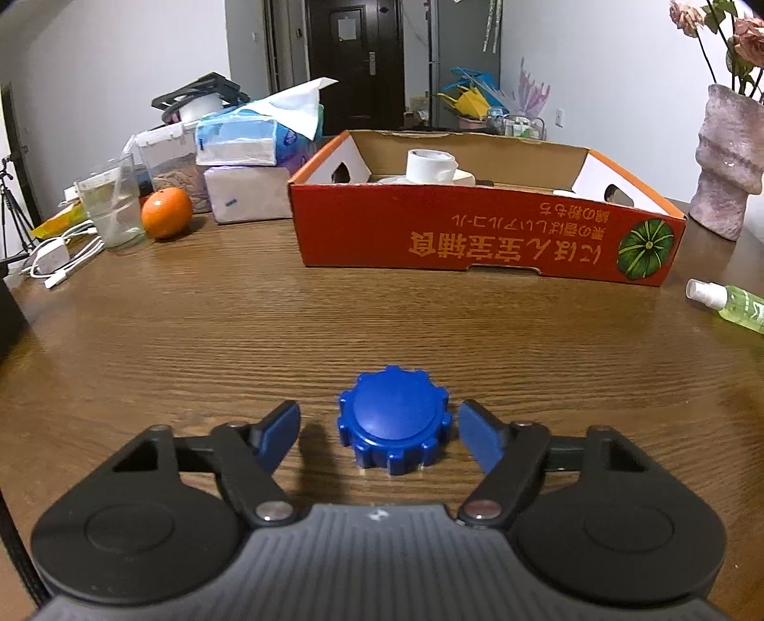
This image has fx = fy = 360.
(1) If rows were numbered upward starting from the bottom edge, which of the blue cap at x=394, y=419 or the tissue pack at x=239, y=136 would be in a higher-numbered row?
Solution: The tissue pack
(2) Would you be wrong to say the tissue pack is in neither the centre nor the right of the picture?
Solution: No
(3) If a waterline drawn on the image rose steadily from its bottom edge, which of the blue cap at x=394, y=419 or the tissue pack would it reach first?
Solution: The blue cap
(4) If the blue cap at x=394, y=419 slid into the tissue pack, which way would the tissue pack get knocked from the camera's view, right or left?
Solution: Left
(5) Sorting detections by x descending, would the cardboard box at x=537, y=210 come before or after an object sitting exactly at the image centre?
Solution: Before
